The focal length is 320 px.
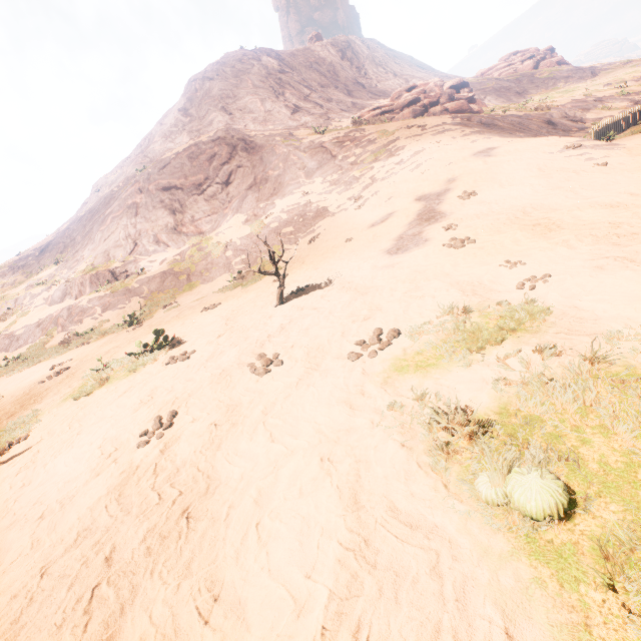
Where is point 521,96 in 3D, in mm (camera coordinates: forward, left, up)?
(45219, -28332, 31582)

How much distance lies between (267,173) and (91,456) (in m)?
22.5

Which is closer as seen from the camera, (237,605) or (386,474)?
(237,605)

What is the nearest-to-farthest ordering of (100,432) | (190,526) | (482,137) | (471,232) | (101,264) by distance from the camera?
1. (190,526)
2. (100,432)
3. (471,232)
4. (482,137)
5. (101,264)

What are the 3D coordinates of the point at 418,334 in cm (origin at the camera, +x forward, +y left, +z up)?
(459, -140, -19)

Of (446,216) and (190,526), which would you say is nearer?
(190,526)

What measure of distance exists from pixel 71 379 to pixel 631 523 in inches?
468

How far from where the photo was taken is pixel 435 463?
8.11 feet

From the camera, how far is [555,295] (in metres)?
4.26

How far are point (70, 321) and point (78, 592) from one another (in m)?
20.8

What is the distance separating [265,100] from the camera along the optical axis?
3500 cm

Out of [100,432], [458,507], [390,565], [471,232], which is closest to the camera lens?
[390,565]

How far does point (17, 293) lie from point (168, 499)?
33.1m

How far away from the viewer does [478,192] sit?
10945 millimetres

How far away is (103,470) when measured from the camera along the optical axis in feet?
13.8

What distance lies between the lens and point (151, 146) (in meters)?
36.8

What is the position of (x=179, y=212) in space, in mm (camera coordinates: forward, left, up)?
(25141, 11038, 8446)

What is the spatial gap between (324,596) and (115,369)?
846cm

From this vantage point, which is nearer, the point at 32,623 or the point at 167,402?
the point at 32,623

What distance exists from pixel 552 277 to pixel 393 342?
102 inches

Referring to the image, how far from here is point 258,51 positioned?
4719 centimetres

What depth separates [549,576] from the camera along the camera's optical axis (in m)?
1.71

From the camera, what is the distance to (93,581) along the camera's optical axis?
105 inches
